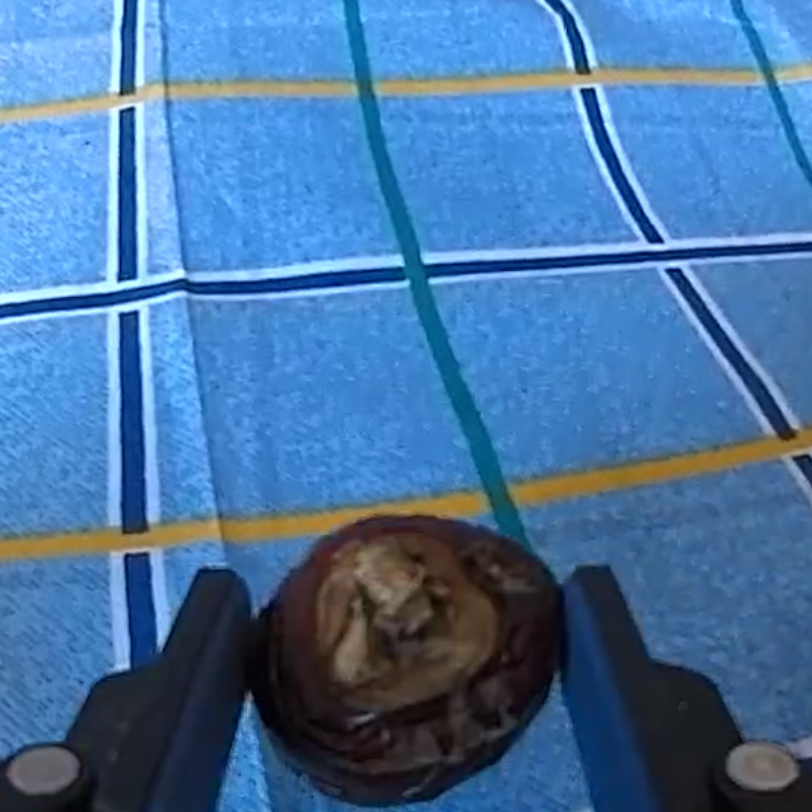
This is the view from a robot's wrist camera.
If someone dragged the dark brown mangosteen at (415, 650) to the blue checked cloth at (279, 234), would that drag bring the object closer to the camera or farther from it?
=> farther
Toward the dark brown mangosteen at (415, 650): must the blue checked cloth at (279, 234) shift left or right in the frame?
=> right
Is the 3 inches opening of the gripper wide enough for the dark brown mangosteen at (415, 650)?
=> yes
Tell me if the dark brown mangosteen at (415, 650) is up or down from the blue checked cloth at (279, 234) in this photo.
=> down
